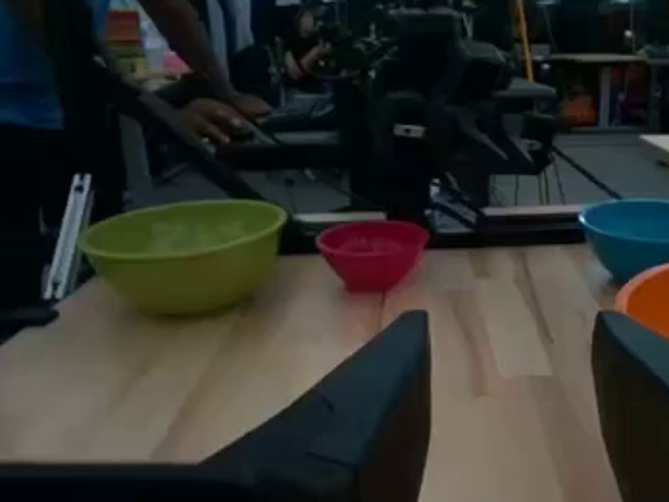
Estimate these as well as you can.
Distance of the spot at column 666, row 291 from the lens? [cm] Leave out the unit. 39.0
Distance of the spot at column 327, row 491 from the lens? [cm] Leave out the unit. 5.4
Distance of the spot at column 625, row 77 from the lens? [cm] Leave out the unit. 484.4
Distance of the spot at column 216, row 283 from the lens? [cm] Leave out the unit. 59.8
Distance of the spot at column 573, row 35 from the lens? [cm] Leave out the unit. 503.4
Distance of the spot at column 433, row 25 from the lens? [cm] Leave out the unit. 61.0
